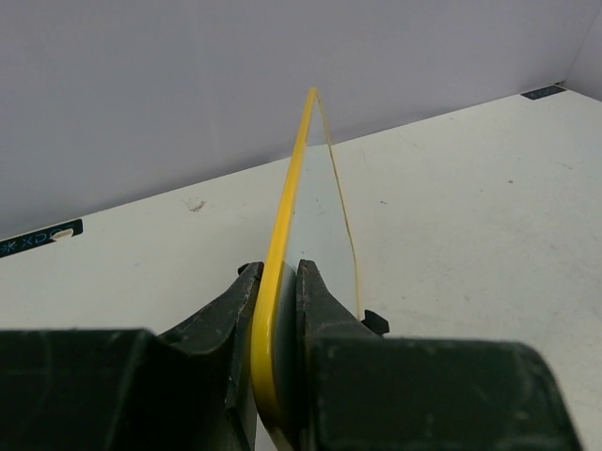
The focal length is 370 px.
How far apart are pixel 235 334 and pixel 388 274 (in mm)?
373

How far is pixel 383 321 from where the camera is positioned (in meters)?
0.37

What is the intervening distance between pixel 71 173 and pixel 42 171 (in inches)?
1.23

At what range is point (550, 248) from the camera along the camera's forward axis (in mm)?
453

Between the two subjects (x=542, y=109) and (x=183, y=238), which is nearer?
(x=183, y=238)

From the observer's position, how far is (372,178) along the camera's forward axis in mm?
565

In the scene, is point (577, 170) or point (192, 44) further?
point (577, 170)

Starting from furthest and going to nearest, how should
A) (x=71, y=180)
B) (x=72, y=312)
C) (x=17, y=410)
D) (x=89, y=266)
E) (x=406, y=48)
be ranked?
(x=406, y=48)
(x=71, y=180)
(x=89, y=266)
(x=72, y=312)
(x=17, y=410)

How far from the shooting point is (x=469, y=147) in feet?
2.04

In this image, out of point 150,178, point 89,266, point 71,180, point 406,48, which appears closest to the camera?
point 89,266

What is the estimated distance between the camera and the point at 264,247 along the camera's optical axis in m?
0.47

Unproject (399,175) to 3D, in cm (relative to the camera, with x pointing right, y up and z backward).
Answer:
(16.3, 8.3, -57.0)

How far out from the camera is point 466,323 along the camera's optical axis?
38.0 centimetres

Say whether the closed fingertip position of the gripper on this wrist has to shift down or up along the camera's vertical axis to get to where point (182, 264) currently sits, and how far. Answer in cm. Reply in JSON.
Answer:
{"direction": "down", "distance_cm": 2.6}

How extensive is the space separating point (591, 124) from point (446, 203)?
15.73 inches

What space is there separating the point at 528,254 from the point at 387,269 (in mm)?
178

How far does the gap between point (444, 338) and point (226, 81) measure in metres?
0.52

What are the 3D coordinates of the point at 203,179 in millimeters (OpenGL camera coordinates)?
(-142, 77, -582)

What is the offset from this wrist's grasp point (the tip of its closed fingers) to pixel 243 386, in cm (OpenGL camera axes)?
(-0.4, -1.3, 8.0)

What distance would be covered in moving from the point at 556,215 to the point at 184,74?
52.8 cm

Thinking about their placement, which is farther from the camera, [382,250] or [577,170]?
[577,170]

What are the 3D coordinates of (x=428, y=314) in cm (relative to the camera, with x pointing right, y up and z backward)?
(14.2, -9.0, -38.9)

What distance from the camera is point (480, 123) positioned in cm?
68.2

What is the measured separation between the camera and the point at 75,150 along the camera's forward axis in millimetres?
467

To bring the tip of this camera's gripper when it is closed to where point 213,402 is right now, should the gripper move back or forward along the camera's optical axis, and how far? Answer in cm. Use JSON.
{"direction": "back", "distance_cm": 9.4}

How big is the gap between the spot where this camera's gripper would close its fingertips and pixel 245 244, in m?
0.32

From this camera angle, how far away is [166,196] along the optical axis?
1.777ft
